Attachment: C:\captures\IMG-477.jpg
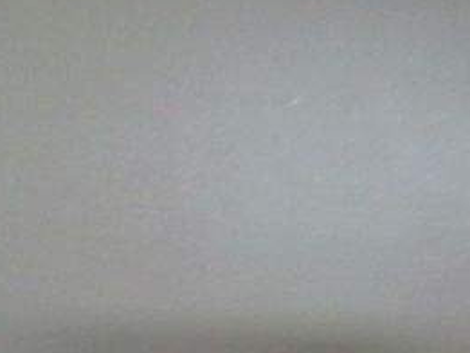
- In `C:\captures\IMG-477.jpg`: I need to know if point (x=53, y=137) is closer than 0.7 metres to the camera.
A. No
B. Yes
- B
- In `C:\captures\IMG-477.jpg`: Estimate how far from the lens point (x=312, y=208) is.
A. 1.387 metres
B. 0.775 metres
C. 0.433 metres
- C
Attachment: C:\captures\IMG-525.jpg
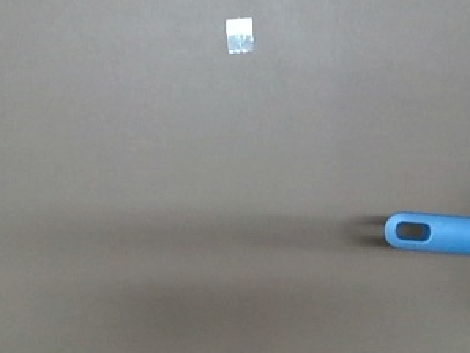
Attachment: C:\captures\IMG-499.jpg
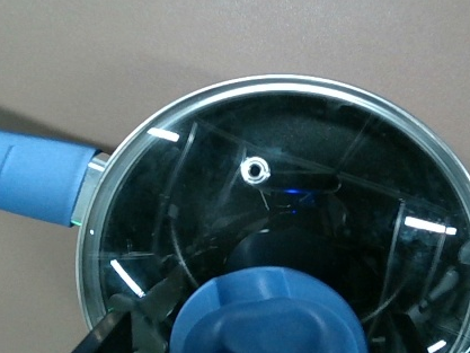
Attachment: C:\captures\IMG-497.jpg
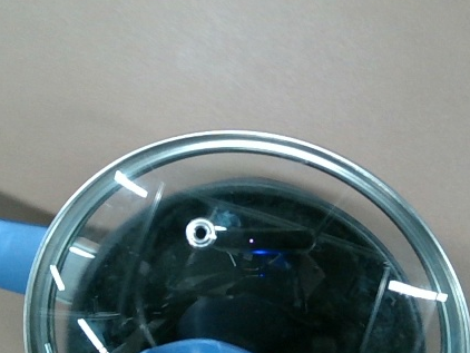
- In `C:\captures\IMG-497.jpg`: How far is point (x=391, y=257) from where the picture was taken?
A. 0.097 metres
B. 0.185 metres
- B
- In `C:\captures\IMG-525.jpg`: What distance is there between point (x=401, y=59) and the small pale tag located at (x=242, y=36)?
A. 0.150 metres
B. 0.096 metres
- A
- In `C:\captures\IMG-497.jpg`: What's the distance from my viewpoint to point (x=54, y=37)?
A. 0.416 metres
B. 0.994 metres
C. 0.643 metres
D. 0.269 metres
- D
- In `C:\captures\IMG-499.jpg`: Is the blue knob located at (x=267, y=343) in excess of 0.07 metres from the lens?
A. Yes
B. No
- A
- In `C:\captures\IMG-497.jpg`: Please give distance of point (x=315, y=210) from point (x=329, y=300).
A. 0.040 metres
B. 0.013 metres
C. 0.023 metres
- A
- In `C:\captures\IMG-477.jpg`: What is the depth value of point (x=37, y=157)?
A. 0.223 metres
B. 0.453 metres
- B
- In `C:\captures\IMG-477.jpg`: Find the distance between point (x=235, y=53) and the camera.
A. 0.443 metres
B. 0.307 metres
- A
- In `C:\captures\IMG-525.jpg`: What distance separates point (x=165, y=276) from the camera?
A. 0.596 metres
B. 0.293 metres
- A
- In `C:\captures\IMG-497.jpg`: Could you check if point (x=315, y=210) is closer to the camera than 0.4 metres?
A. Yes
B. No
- A
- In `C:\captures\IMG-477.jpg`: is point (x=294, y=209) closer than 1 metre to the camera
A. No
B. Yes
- B
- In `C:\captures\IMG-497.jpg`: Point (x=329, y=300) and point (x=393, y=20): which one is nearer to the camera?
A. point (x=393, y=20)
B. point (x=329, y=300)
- B
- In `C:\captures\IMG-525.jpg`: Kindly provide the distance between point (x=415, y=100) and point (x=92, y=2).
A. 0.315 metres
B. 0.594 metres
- A
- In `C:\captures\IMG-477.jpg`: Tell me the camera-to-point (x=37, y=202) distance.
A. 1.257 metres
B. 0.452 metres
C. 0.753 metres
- B
